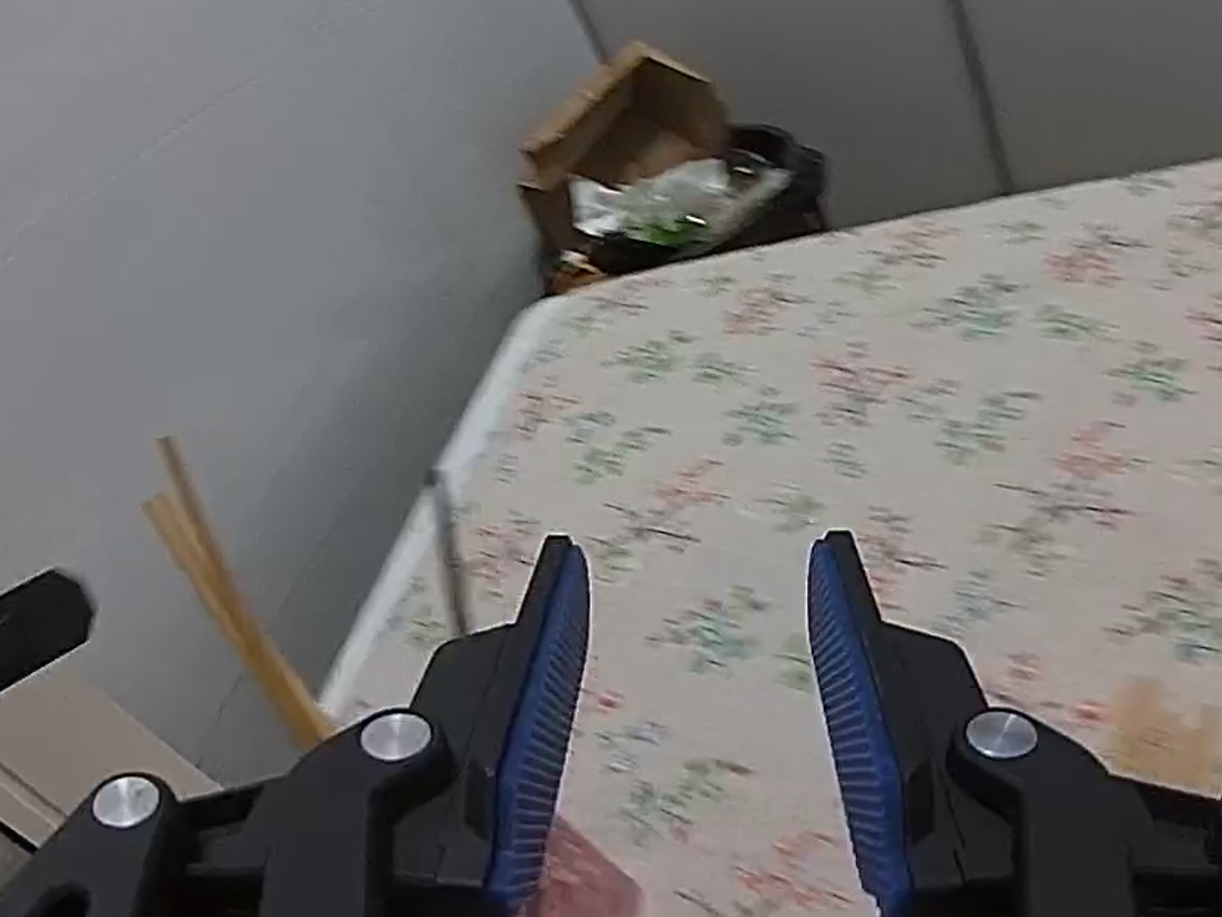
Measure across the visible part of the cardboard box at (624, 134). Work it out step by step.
Real size: about 20.7 cm
Opposite edges: (524, 203), (705, 79)
Apparent size = sqrt((705 - 524)^2 + (203 - 79)^2) = 219 px
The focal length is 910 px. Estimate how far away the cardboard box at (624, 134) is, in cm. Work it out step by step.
Depth = focal length * real size / apparent size = 910 * 20.7 / 219 = 86.0 cm
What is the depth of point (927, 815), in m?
0.071
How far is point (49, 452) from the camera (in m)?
0.422
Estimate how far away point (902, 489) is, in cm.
40.8
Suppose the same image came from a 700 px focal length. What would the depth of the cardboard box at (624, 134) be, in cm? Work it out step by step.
Depth = focal length * real size / apparent size = 700 * 20.7 / 219 = 66.2 cm
